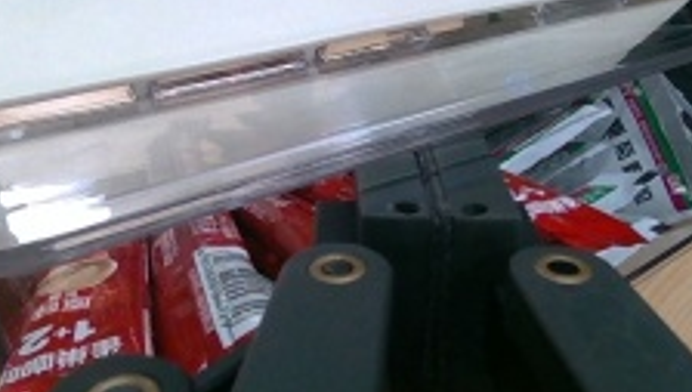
Operator: Camera-to-spot at (72, 66) range (centimetres)? Round it. Format: JSON
Robot: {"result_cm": 14}
Operator: Compute the norm of the vector from the red wrappers @ (97, 322) to the spot at (650, 196). In centimetres, please. Round it. Format: JSON
Robot: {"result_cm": 20}
Operator: What's the distance from my viewpoint to the red wrappers @ (97, 322) (centimetres)? Round it. Format: JSON
Robot: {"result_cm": 12}
